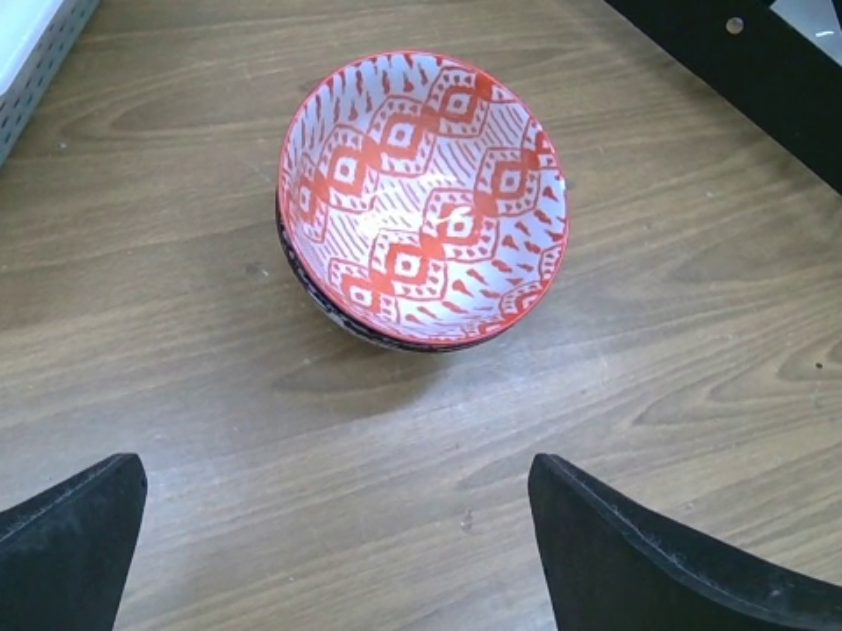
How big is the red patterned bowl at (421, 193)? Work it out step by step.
Actual size ~ 11.9 cm
Edges: (421, 51), (421, 351)
Apparent size = 351 - 51 = 300 px
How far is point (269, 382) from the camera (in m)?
0.31
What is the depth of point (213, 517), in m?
0.29
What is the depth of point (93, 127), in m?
0.33
